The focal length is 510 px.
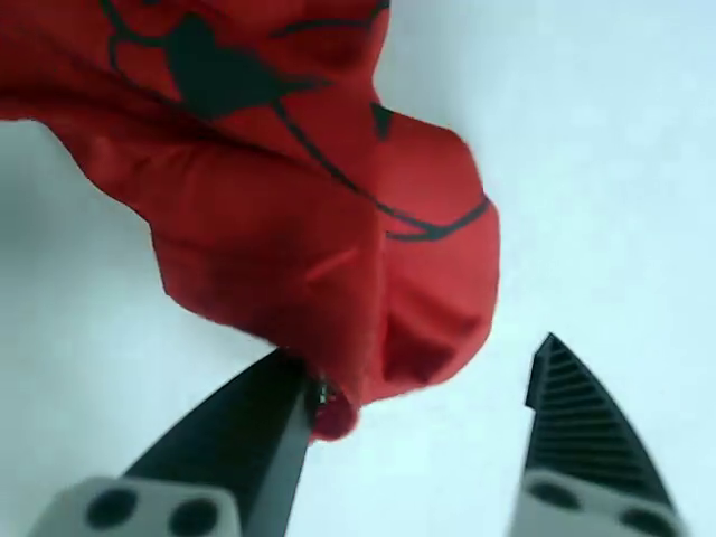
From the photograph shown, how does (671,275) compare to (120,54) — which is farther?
(671,275)

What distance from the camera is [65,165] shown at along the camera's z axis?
184 mm

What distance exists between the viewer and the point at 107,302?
20.5cm

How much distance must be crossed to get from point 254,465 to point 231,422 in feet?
0.04

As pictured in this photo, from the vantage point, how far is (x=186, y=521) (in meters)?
0.07

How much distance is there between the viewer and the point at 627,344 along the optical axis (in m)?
0.22

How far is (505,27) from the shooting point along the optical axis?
170mm

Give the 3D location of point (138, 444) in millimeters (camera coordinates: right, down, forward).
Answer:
(-97, 84, 232)

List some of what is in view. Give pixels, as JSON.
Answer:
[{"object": "red shirt", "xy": [280, 200]}]

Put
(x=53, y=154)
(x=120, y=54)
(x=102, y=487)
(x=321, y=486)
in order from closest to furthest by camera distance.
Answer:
(x=102, y=487)
(x=120, y=54)
(x=53, y=154)
(x=321, y=486)

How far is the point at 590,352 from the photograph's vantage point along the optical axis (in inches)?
8.58

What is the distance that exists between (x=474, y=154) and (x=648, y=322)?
106mm

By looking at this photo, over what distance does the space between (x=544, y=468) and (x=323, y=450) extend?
0.17 metres

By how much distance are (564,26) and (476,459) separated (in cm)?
18.5

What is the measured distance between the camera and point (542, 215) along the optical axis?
195 mm

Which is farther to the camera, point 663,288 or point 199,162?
point 663,288

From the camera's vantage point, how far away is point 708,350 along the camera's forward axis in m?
0.22

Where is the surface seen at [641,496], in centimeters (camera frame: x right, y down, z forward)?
(4.3, 3.5, 7.5)
